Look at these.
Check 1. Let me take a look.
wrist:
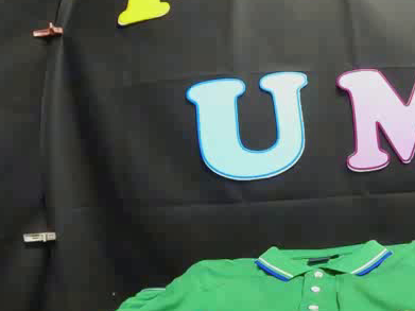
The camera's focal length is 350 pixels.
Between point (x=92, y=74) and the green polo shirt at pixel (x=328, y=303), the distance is 1.025 metres.
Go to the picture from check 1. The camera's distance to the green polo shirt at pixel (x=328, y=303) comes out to 0.261 metres.
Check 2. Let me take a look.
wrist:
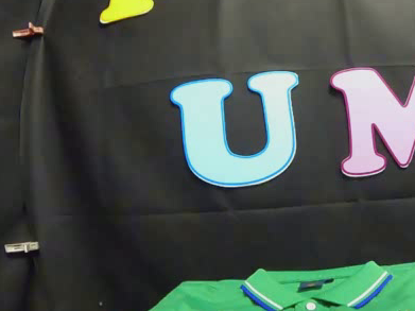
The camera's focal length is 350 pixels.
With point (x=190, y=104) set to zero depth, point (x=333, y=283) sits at -0.555 metres.
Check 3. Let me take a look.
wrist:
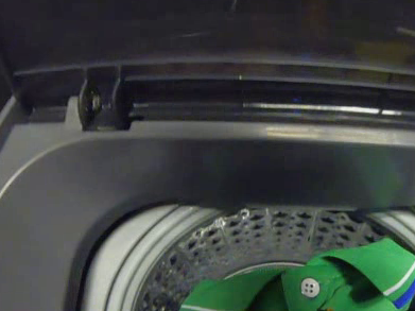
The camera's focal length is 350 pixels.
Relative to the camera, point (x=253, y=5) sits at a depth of 0.144 metres.
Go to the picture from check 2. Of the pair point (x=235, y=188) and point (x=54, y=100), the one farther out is point (x=54, y=100).
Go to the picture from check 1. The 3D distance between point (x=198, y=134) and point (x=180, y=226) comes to 0.292 metres.
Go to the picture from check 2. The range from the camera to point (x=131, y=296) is 0.916 metres.
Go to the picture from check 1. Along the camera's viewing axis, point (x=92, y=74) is 1.054 metres out.
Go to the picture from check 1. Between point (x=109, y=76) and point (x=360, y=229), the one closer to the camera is point (x=360, y=229).
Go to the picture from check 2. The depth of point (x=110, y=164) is 0.939 metres.
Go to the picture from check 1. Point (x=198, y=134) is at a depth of 0.949 metres.
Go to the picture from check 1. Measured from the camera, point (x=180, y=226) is 0.951 metres away.
